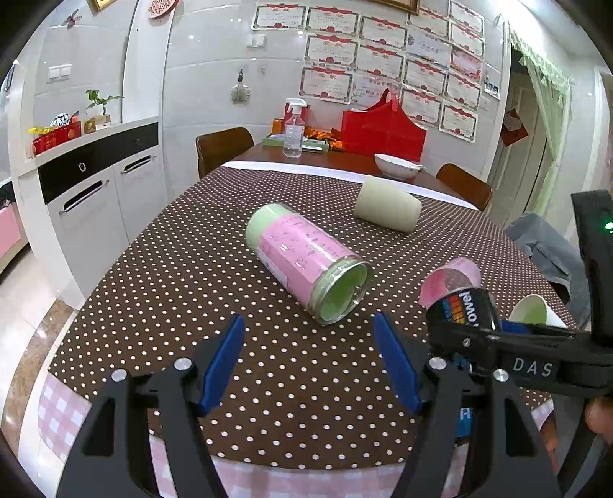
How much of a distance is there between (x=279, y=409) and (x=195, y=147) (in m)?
1.46

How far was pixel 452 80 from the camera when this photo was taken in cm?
90.1

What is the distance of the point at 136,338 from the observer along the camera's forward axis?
0.534 feet

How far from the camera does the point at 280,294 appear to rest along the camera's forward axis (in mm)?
242

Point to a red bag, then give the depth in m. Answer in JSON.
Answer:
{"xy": [381, 132], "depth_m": 0.970}

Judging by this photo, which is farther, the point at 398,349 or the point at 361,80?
the point at 361,80

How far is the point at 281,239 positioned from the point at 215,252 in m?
0.11

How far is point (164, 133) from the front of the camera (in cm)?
112.1

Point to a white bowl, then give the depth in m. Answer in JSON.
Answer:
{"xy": [396, 165], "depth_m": 0.696}

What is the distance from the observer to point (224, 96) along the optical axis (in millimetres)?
1029

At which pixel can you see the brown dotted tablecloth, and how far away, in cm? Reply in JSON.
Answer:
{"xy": [184, 276], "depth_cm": 23.9}

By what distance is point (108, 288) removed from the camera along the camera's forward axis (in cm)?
19.6

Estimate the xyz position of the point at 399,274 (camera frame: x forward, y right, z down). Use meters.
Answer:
(0.296, 0.120, 0.024)

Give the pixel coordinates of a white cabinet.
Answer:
(95, 199)

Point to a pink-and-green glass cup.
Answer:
(306, 256)

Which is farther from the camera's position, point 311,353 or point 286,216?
point 286,216

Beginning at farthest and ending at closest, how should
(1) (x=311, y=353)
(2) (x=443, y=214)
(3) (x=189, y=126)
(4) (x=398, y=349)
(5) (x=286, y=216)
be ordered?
(3) (x=189, y=126) → (2) (x=443, y=214) → (5) (x=286, y=216) → (1) (x=311, y=353) → (4) (x=398, y=349)

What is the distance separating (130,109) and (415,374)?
178.0 centimetres

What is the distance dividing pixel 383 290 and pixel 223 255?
198 mm

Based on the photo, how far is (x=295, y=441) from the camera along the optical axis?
0.12 meters

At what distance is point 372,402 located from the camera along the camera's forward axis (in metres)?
0.15

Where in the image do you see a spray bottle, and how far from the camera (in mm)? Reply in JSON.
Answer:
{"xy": [294, 130], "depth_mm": 738}

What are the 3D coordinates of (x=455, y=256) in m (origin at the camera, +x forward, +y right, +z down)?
(0.356, 0.258, 0.000)
